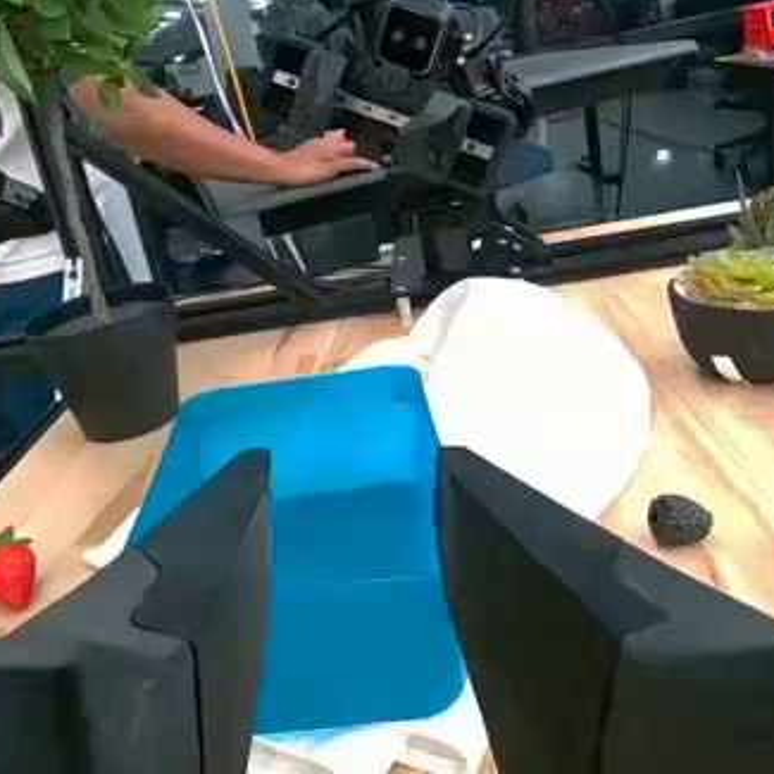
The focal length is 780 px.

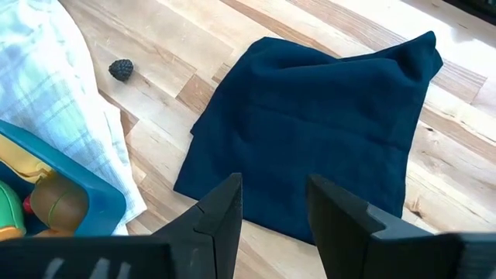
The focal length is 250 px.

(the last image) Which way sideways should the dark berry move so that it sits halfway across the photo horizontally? right
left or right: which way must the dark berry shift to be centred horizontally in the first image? left
